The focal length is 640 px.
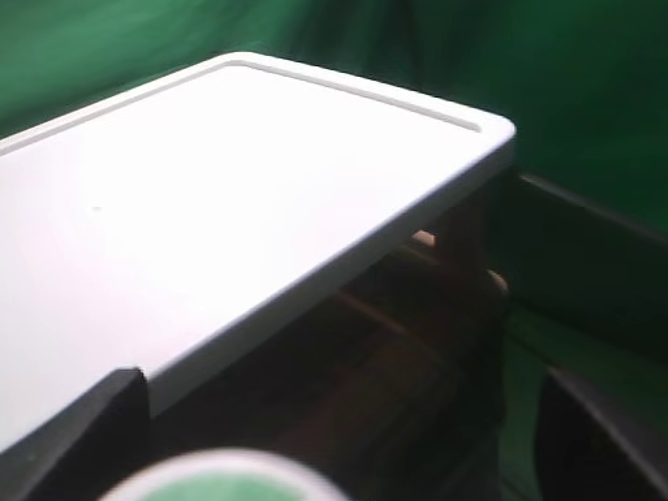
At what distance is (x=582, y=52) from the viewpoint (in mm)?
478

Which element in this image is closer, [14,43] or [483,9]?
[14,43]

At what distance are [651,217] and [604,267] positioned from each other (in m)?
0.190

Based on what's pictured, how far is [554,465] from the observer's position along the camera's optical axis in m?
0.098

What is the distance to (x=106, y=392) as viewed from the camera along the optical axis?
0.101 metres

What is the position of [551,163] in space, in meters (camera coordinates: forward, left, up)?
(0.540, -0.183, 0.073)

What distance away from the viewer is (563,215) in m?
0.341

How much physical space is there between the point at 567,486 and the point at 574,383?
0.059 ft

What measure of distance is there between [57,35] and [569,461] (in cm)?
44.7

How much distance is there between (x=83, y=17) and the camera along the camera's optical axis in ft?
1.468

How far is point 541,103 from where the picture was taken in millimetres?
521

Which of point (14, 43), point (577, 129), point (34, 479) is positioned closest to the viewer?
point (34, 479)

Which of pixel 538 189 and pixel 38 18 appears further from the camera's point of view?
pixel 38 18

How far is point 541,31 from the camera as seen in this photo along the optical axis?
49.3 centimetres

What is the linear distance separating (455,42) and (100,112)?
301mm

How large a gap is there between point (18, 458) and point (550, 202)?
0.305 meters

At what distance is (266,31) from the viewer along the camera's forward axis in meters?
0.526

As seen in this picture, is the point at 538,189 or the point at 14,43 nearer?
the point at 538,189

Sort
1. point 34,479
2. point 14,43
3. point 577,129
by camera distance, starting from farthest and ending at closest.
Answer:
point 577,129
point 14,43
point 34,479

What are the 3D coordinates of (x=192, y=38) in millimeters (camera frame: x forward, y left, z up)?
(493, 109, 163)

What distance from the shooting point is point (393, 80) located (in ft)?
1.984

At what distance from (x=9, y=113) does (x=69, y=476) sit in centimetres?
40.5

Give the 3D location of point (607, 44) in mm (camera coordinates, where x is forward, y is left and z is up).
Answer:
(463, -196, 148)
